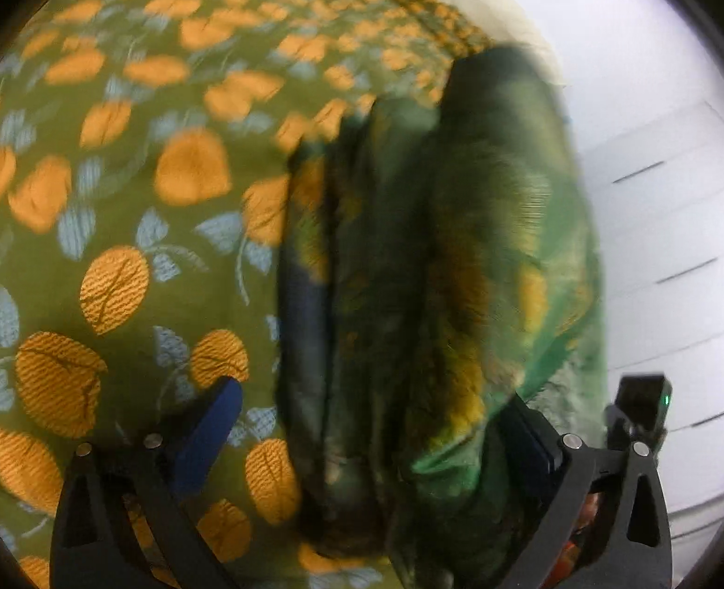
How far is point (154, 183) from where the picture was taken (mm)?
Around 97 millimeters

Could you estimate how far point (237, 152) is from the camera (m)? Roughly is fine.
Around 0.13 meters

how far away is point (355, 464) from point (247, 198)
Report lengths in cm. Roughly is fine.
Around 13 centimeters

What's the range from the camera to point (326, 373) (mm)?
Around 112 millimeters

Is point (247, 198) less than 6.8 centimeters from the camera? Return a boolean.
False

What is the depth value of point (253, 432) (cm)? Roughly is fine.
Around 10 centimeters

